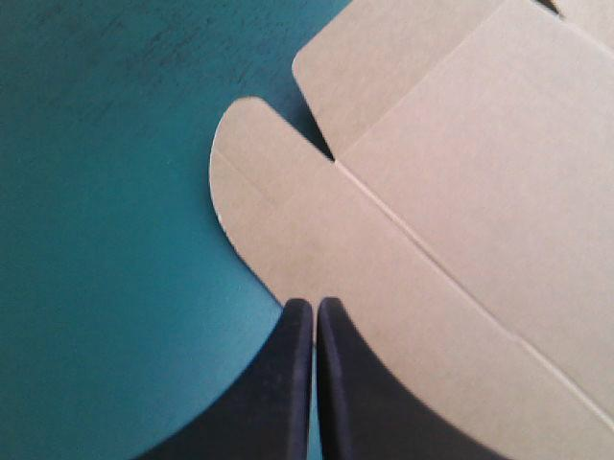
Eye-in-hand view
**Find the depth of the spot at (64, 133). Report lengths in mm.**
406 millimeters

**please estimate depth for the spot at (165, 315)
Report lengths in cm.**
33.5 centimeters

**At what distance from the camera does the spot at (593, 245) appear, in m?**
0.357 meters

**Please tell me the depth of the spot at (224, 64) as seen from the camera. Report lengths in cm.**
44.0 centimeters

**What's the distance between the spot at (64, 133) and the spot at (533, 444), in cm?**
41.9 centimeters

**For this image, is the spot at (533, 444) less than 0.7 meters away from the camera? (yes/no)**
yes

